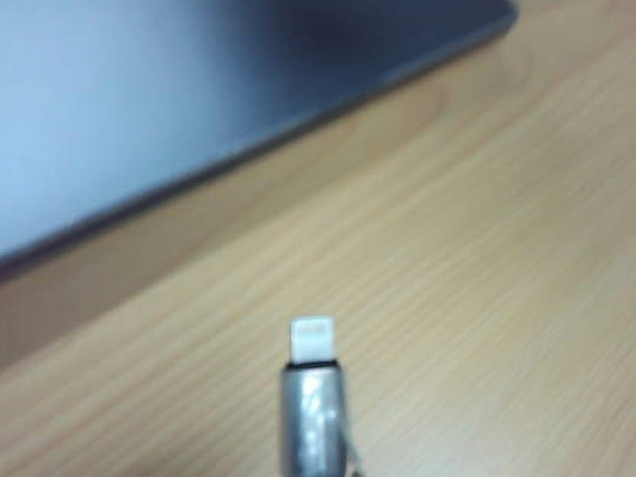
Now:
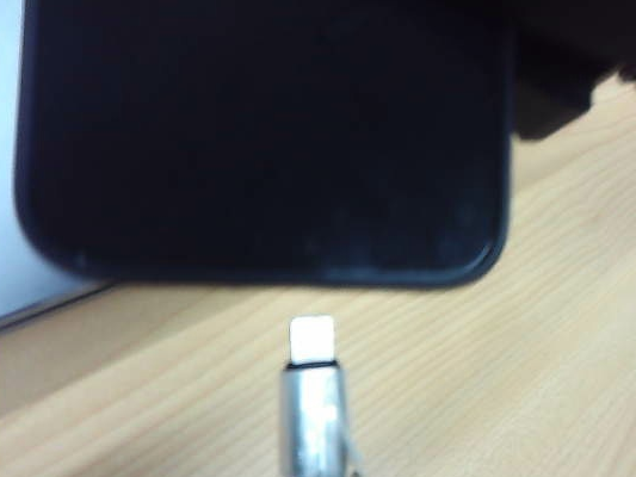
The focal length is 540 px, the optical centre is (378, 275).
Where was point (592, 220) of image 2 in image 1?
out of view
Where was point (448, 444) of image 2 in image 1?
[497, 345]
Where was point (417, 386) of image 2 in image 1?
[460, 290]
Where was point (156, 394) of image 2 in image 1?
[195, 311]
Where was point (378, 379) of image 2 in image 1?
[419, 285]
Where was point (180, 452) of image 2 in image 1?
[225, 364]
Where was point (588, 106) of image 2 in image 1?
out of view
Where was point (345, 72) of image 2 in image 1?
out of view
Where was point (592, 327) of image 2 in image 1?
out of view
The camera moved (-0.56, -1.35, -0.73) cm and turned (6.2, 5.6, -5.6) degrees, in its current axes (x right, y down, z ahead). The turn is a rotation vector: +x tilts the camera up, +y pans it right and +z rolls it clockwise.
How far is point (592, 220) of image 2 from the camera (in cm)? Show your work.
Match in image 1: out of view, so can't triangulate
Depth by eye ≈ 32.0 cm
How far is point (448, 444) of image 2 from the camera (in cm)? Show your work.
Match in image 1: (497, 345)
Lens distortion: small
Corrected for the turn = (497, 345) rotated by (-6.2, -5.6, 5.6) degrees = (434, 413)
Shift in y = 413 − 444 = -31 px
Pixels from centre = 413 − 275 = 138 px
Depth = (focal length × move down − pixels from centre × move ahead) / shift = (540 × (-1.35) − 138 × (-0.73)) / (-31) = (-729 − (-100.74)) / (-31) = -628.26 / (-31) = 20.3 cm
